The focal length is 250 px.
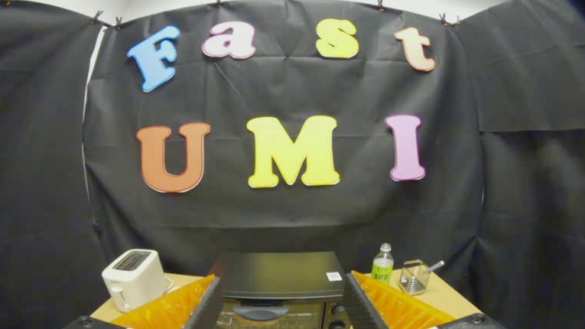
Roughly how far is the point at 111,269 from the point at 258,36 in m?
1.126

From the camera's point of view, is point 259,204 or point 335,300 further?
point 259,204

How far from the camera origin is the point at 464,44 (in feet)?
2.984

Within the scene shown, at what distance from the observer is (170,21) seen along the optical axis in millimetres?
893

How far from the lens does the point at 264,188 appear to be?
89.8 cm

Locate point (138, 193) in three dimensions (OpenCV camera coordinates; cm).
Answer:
(-61.4, 11.9, 83.4)

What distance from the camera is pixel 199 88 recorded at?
2.977 feet

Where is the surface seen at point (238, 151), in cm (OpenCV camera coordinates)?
(-19.9, -5.6, 90.5)

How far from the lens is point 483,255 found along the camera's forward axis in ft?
2.600

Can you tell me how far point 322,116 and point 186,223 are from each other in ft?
2.305

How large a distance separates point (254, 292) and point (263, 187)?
1.700 ft

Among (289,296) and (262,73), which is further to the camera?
(262,73)

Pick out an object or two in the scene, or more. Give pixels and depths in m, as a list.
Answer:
- black boxy toaster oven (280, 298): 0.399 m

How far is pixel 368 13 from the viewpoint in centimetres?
96.8

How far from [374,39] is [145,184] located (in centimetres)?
123.0

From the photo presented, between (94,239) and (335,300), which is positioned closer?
(335,300)

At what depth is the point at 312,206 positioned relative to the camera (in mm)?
900

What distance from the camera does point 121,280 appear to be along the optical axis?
435mm
